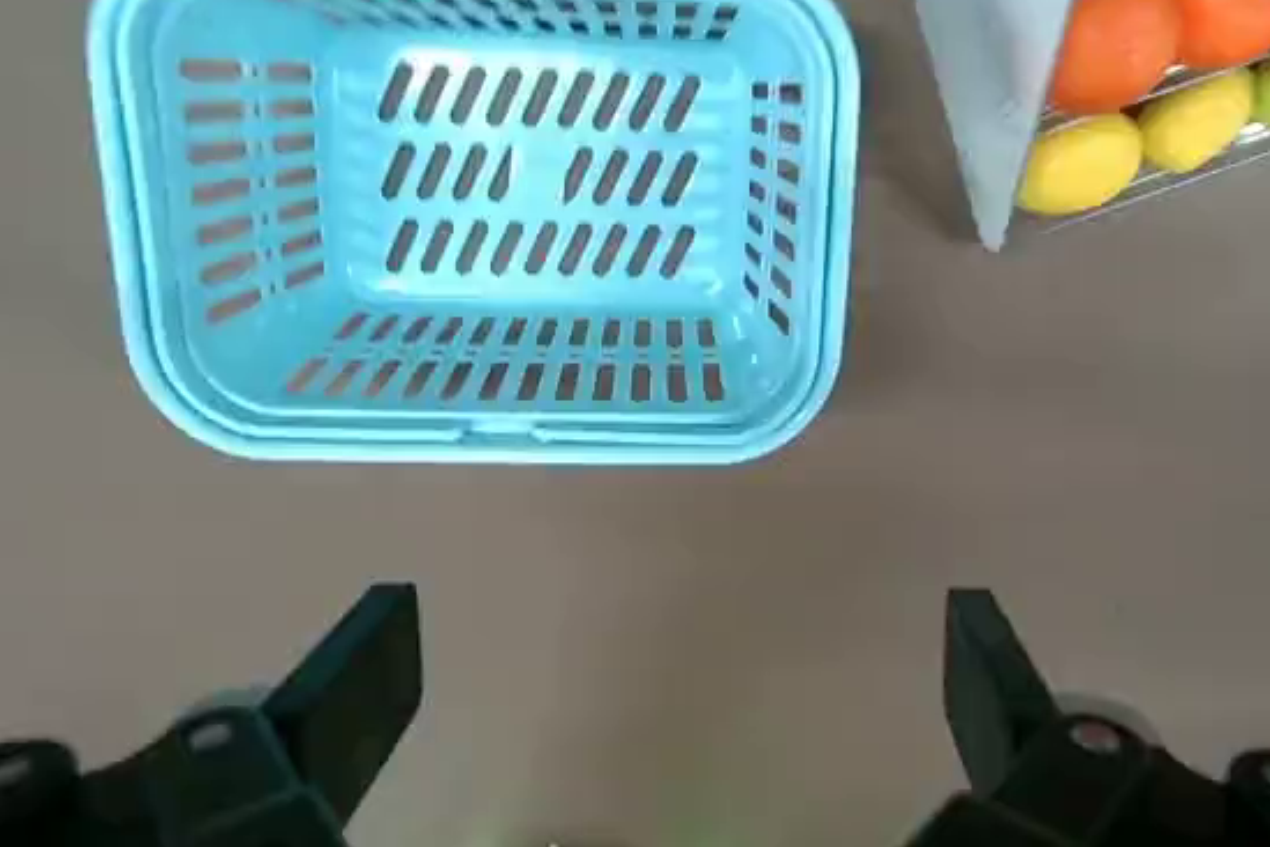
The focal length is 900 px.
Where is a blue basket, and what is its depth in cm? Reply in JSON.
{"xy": [461, 195], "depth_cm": 56.5}
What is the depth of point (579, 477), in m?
0.62
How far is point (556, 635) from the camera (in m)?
0.65
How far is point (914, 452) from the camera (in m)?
0.64
